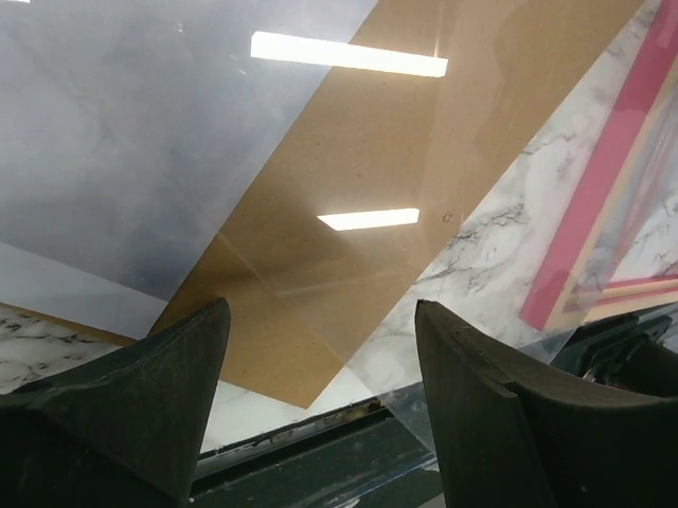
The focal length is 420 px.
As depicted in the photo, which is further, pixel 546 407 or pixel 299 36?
pixel 299 36

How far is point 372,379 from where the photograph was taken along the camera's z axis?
23.2 cm

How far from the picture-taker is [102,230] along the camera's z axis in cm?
12.2

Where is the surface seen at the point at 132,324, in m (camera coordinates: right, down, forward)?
(-0.072, 0.022, 0.141)

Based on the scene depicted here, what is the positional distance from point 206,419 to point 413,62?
14.1 cm

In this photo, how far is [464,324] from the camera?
11.4cm

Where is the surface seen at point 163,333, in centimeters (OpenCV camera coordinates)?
(-4.6, 1.9, 10.6)

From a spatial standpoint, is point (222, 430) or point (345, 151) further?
point (222, 430)

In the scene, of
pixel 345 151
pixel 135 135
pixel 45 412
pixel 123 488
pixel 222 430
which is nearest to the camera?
pixel 45 412

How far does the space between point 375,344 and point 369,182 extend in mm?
94

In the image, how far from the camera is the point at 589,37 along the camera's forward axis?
19.9 centimetres

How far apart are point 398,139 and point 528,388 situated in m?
0.117

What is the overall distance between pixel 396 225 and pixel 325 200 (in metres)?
0.041

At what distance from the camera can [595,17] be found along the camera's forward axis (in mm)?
195

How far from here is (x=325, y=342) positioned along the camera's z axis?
0.643 ft

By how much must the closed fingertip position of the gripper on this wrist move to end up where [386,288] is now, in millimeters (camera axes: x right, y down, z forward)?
(28, -5, 52)

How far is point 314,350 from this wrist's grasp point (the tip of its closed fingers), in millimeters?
51

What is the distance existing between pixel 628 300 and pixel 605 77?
22.6 cm

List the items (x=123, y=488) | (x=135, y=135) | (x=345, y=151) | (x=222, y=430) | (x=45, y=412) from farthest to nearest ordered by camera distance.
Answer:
(x=222, y=430) → (x=345, y=151) → (x=135, y=135) → (x=123, y=488) → (x=45, y=412)

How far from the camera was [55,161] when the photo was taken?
108 millimetres

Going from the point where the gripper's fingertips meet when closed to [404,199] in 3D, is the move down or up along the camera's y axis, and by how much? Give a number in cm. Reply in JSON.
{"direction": "up", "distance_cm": 4.5}

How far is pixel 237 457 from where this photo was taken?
0.206m

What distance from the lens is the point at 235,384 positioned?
7.01 inches

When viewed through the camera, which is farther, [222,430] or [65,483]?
[222,430]

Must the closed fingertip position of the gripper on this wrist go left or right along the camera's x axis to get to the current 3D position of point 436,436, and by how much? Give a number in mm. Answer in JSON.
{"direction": "right", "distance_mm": 35}

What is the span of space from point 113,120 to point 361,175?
86mm

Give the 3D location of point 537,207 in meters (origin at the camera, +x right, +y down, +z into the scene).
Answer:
(0.117, -0.031, 0.247)
